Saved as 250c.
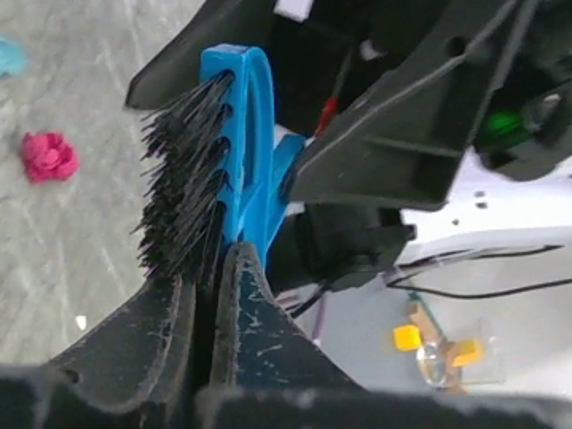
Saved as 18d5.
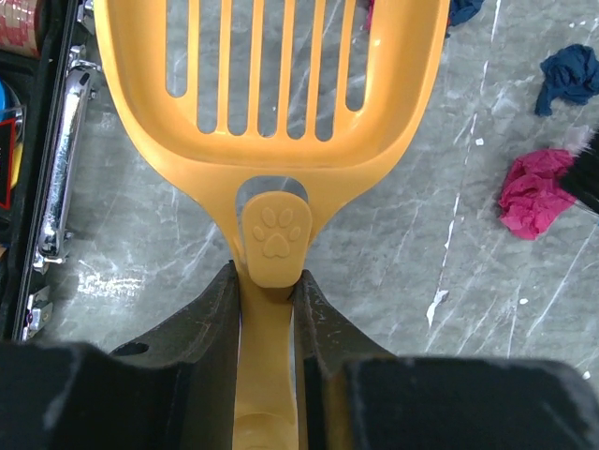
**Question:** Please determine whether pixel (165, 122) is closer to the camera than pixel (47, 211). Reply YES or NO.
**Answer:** YES.

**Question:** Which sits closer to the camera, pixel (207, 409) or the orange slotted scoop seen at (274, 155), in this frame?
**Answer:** Pixel (207, 409).

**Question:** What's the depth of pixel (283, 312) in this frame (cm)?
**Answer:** ~13.7 cm.

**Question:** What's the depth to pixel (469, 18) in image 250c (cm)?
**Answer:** ~24.4 cm.

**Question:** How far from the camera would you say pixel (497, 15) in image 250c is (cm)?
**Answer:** ~24.3 cm.

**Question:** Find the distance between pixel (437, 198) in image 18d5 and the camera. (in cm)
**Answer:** ~31.8 cm.

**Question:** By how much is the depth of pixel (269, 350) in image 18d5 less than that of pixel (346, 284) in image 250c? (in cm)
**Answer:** 41.6 cm.

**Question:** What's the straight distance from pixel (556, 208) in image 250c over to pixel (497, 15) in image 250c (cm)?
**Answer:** ~34.2 cm.

